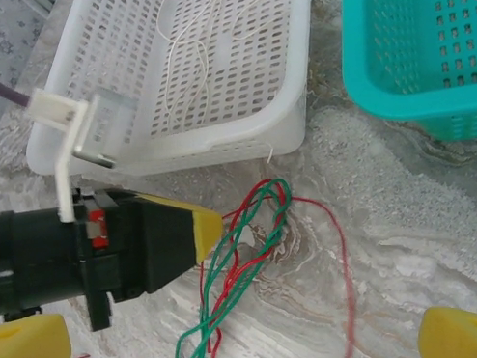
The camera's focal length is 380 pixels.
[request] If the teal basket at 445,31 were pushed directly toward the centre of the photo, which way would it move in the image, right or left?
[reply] left
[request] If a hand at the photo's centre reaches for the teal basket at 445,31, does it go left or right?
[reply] right
